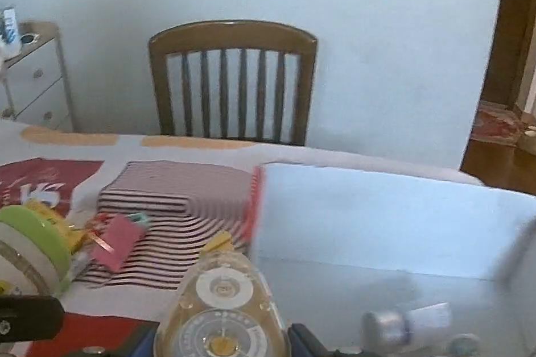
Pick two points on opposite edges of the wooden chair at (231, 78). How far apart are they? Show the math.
Actual size ≈ 44.7 cm
Edge pixels: (150, 72), (313, 86)
Size in the image = √((313 - 150)² + (86 - 72)²) = 164 px
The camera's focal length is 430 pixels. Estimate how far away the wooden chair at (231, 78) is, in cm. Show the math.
Depth = focal length · actual size / size in the image = 430 · 44.7 / 164 = 117.2 cm
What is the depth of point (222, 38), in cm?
105.4
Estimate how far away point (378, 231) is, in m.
0.370
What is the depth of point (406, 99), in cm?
112.7
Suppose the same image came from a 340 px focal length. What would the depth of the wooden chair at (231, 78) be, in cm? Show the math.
Depth = focal length · actual size / size in the image = 340 · 44.7 / 164 = 92.7 cm
